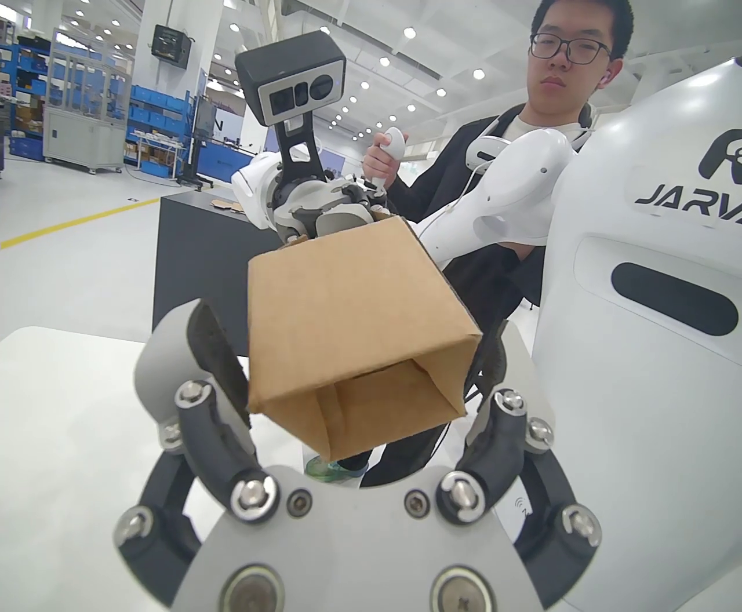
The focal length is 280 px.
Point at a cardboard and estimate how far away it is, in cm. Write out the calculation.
Position in the image: (364, 343)
Endpoints: (250, 372), (460, 302)
Size in the image = √((460 − 250)² + (372 − 302)²) = 221 px
True size ≈ 7.2 cm
Depth = focal length × true size / size in the image = 280 × 7.2 / 221 = 9.1 cm
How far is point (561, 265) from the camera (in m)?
0.219
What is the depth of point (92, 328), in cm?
146.9
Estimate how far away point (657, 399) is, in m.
0.158
